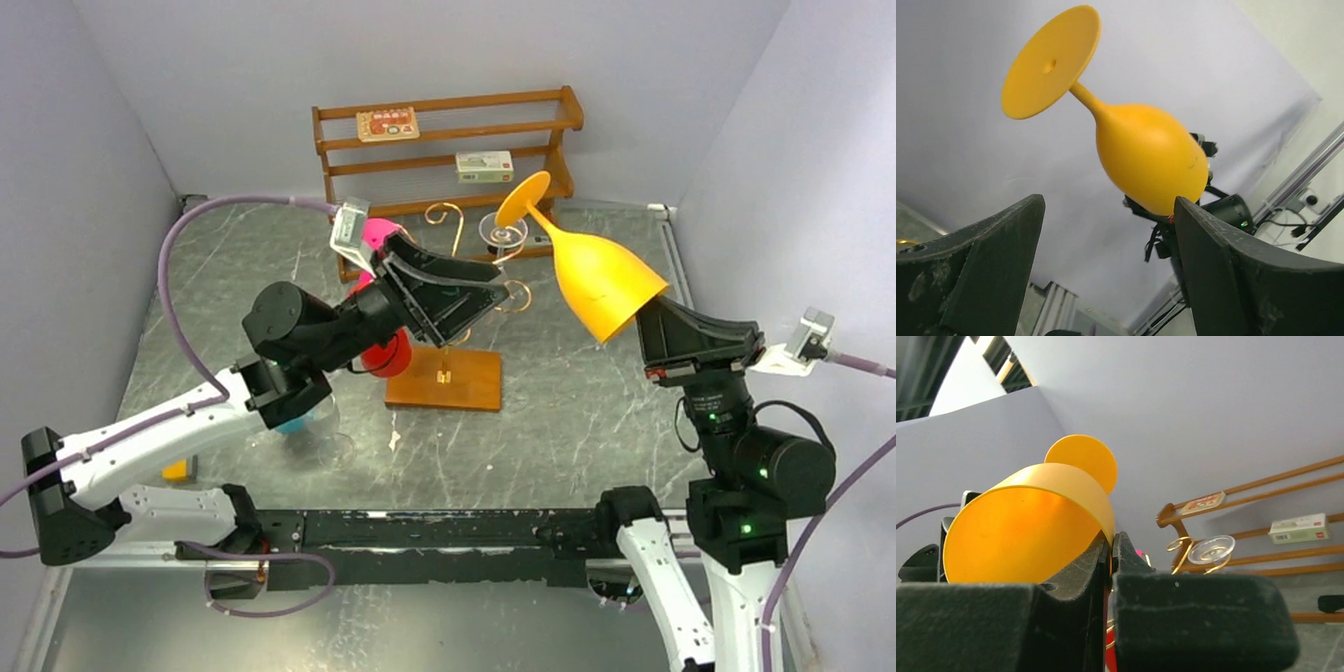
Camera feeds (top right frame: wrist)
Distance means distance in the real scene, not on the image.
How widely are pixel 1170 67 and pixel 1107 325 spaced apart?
0.72 meters

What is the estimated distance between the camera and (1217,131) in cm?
70.7

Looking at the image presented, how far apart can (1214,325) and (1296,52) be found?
2.651ft

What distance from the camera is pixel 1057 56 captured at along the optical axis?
144mm

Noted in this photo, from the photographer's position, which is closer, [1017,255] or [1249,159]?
[1017,255]

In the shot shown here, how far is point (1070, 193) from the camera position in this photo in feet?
2.33

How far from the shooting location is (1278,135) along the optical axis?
0.73m

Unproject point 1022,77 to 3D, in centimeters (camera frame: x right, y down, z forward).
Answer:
(-5.6, -5.4, 15.8)

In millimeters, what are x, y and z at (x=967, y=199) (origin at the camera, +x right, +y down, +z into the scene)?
(-398, 77, 715)

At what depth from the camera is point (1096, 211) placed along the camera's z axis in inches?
28.47

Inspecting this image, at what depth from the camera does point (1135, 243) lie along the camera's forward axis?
2.455 ft

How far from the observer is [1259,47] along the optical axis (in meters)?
0.67

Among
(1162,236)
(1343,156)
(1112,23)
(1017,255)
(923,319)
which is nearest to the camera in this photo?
(923,319)

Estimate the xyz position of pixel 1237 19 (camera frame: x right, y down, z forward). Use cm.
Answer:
(28.0, -35.8, 64.4)

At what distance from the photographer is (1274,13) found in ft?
2.17

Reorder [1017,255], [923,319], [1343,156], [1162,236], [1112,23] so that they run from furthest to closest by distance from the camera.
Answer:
[1343,156]
[1112,23]
[1162,236]
[1017,255]
[923,319]

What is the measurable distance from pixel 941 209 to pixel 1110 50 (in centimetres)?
60.0

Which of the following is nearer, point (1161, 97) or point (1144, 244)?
point (1161, 97)

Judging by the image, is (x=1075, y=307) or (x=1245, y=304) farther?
(x=1075, y=307)

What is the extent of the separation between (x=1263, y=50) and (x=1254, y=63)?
0.04 metres

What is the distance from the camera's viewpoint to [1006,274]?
107mm

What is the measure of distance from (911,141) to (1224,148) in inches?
31.51

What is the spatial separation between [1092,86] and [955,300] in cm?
62.4
